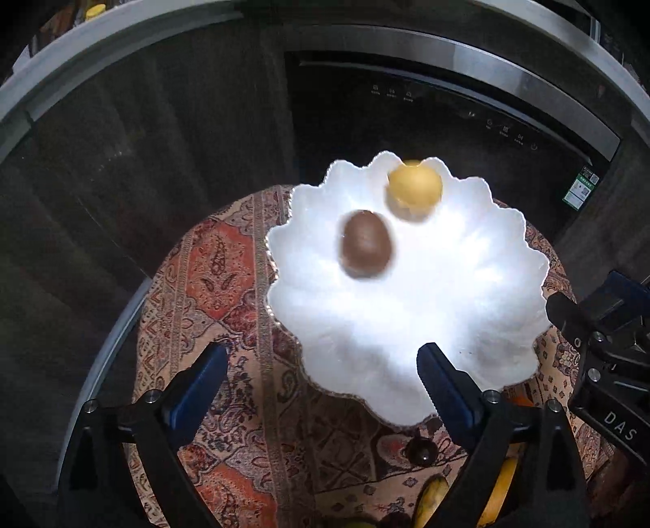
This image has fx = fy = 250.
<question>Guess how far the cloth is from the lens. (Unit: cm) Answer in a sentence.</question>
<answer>From where the picture was taken, the cloth is about 27.2 cm away.</answer>
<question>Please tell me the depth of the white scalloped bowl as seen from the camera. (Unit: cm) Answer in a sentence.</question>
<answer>Relative to the camera, the white scalloped bowl sits at a depth of 21.9 cm.</answer>
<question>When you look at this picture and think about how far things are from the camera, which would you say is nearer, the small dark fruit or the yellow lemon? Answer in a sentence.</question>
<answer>In the comparison between the small dark fruit and the yellow lemon, the closer to the camera is the small dark fruit.</answer>
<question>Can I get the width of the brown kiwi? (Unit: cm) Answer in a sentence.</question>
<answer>Width-wise, the brown kiwi comes in at 5.3 cm.</answer>
